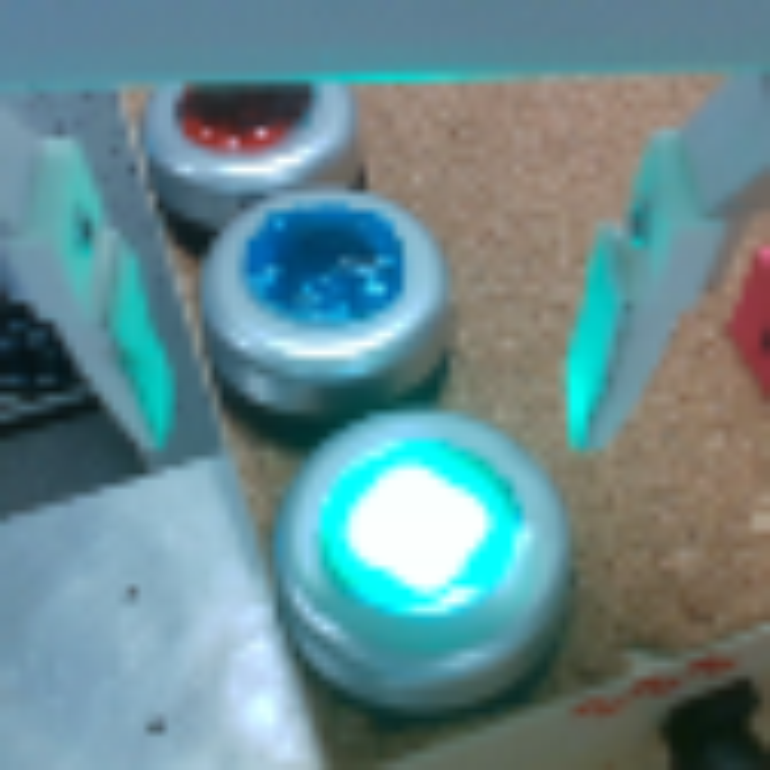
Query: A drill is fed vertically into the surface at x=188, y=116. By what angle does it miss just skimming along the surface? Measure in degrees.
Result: Roughly 72 deg
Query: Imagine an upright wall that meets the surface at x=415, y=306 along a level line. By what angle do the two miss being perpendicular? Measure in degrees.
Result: Roughly 19 deg
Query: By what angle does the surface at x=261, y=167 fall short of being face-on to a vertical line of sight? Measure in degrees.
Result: Roughly 27 deg
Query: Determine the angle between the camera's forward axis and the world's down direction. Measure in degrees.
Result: Roughly 37 deg
